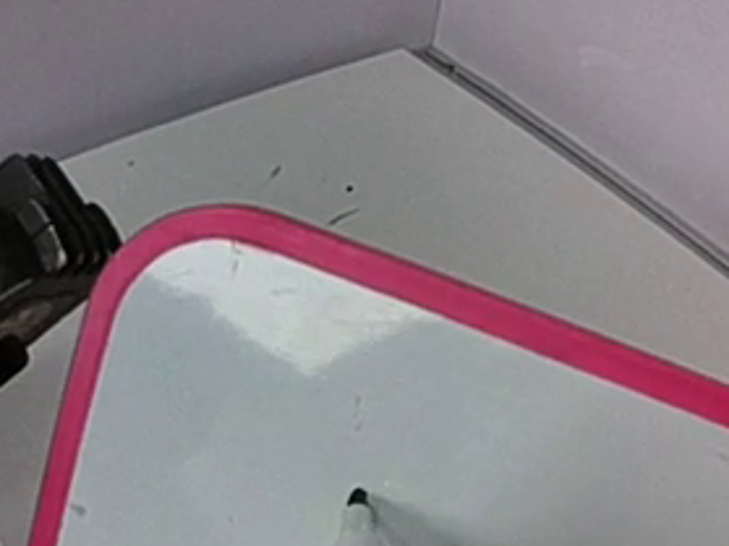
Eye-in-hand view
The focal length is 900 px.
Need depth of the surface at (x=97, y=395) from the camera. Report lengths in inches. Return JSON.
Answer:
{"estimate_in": 5.6}
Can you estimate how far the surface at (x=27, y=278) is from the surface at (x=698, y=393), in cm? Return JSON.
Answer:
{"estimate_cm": 10.1}
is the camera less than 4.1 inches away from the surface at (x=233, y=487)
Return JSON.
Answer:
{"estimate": false}
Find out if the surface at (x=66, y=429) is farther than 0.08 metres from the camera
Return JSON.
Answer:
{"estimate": true}
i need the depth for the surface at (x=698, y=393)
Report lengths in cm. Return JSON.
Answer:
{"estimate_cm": 12.2}
